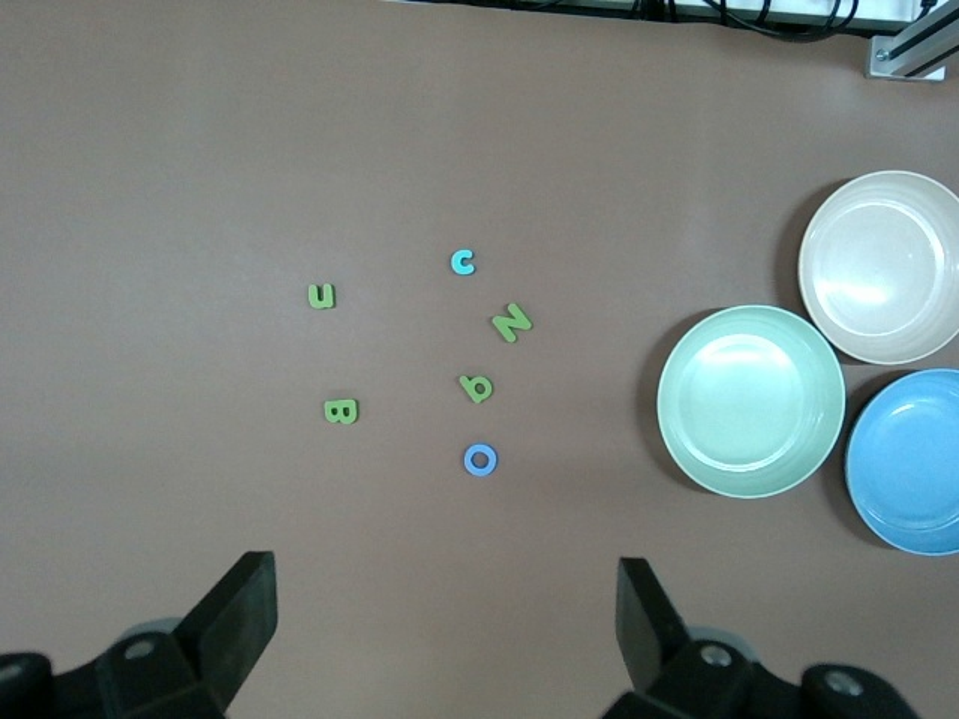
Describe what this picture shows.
Small green and blue letters are scattered on a plain brownish-grey surface, with three round dishes at the right and black gripper parts along the bottom edge.

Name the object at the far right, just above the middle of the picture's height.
It is a round white plate.

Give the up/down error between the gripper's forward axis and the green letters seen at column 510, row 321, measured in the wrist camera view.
up by 2.7 in

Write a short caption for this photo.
Scattered letters beside three dishes

